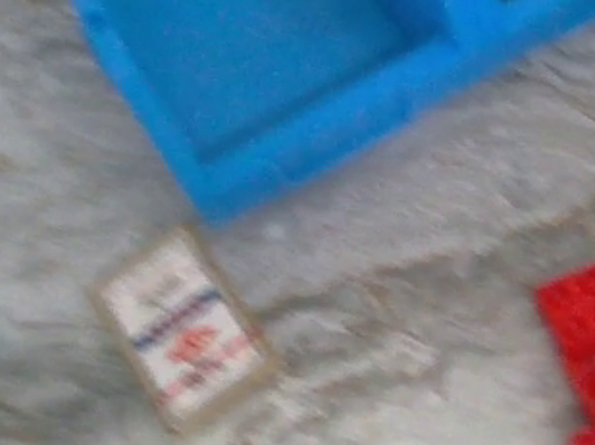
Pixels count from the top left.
Camera distance of the surface at <106, 203>? 16.3 inches.
Camera distance of the surface at <301, 85>? 16.4 inches.
Camera distance of the surface at <155, 4>? 18.0 inches.
Camera distance of the surface at <565, 155>? 14.7 inches.
Camera distance of the surface at <12, 262>? 16.2 inches.
Camera distance of the surface at <104, 438>? 14.4 inches.
does the camera sit more than 34 inches from the surface at <257, 201> No.
Tell me how far it is between the surface at <155, 4> and the surface at <12, 262>. 6.7 inches.
